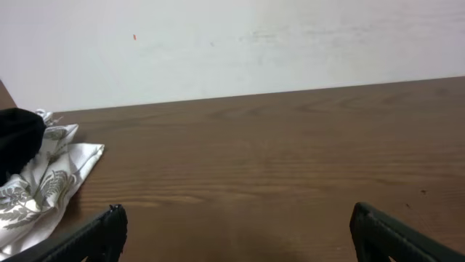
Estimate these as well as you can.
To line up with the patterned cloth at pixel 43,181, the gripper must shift left.
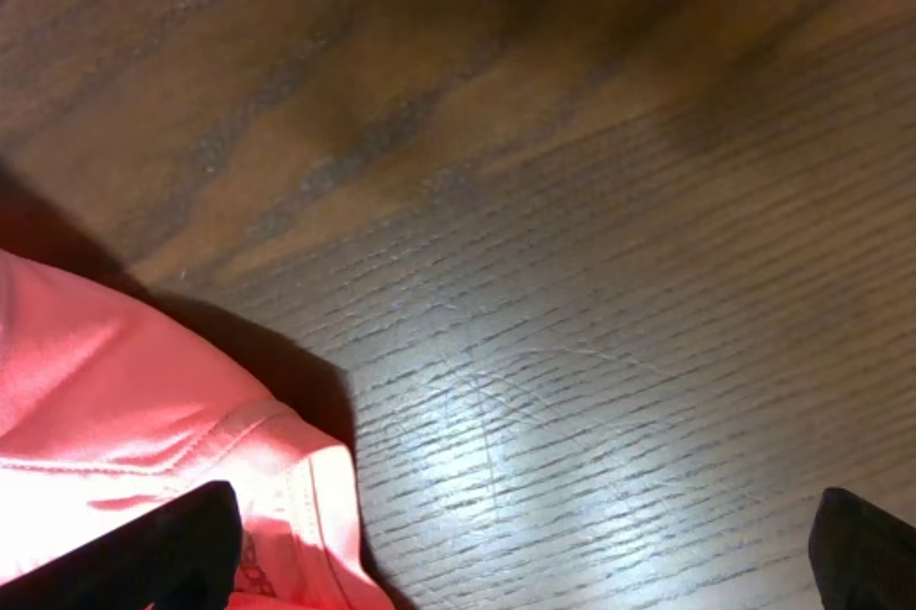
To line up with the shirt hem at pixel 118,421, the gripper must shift left.
